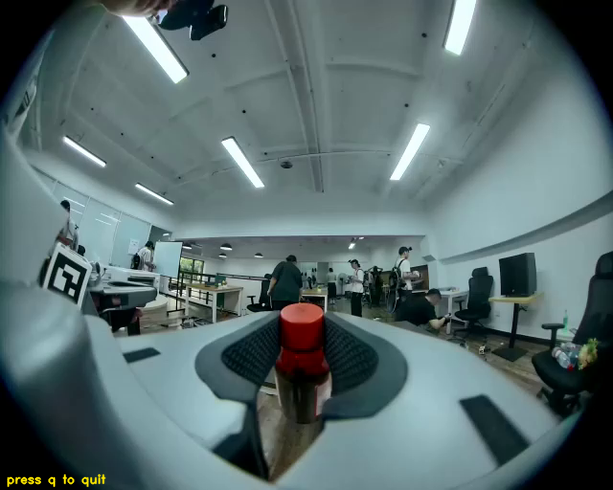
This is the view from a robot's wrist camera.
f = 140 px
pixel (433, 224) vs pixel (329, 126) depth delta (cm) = 99
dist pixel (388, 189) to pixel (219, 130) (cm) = 392
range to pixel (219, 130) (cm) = 210
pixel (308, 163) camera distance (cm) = 302
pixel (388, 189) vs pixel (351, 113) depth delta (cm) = 141
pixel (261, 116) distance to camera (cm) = 191
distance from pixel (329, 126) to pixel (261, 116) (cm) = 117
